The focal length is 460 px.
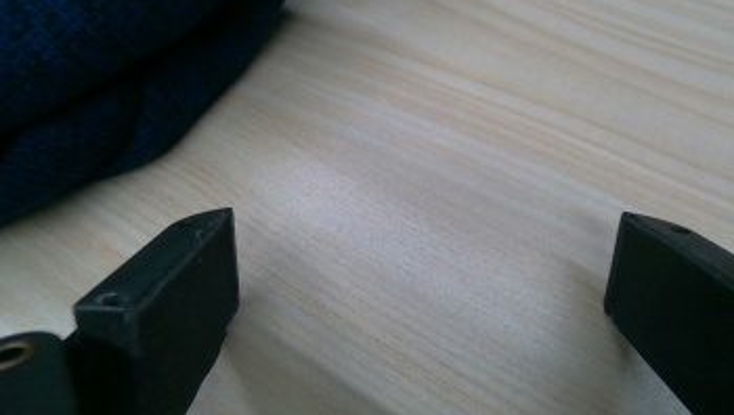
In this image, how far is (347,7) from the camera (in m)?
0.149

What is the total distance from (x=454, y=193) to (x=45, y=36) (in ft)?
0.322

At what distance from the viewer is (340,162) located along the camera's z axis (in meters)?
0.122

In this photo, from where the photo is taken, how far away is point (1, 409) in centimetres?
4.6

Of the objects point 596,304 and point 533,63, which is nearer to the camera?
point 596,304

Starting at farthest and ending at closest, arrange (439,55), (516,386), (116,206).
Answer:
1. (439,55)
2. (116,206)
3. (516,386)

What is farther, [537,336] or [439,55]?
[439,55]

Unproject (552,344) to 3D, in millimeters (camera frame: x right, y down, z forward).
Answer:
(41, 31, 101)

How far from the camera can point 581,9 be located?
14.6 cm

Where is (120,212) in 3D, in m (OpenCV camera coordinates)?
(-0.063, 0.001, 0.117)

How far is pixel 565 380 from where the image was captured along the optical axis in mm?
97

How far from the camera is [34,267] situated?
4.37 inches

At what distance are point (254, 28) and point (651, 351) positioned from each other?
0.418 feet

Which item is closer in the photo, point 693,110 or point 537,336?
point 537,336

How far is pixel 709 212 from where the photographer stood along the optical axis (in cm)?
11.3

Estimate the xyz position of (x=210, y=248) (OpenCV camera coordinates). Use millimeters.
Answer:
(-25, 6, 73)

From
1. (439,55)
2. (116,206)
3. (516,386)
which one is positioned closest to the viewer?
(516,386)

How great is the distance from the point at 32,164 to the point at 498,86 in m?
0.122

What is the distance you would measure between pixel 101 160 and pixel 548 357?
11.8 cm

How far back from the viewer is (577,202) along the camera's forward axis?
11.5cm

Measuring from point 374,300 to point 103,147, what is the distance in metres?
0.078

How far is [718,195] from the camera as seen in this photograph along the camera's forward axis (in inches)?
4.51

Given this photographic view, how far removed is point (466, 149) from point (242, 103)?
6.5 cm
